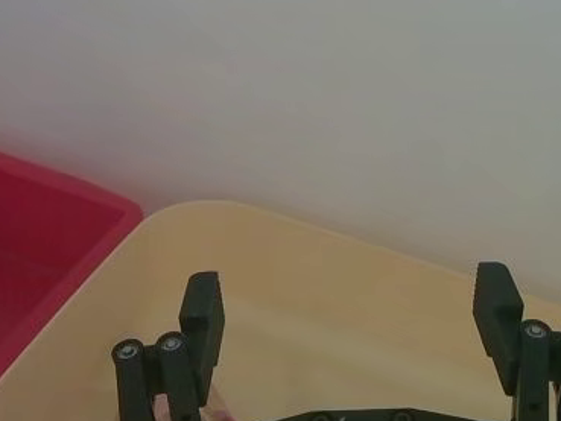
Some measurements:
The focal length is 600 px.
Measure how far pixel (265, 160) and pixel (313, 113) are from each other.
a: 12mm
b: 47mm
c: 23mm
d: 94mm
b
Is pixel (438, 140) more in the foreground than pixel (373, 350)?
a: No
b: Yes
b
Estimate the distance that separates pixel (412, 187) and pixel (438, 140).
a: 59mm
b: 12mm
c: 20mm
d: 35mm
d
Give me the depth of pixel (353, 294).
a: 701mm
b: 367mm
b
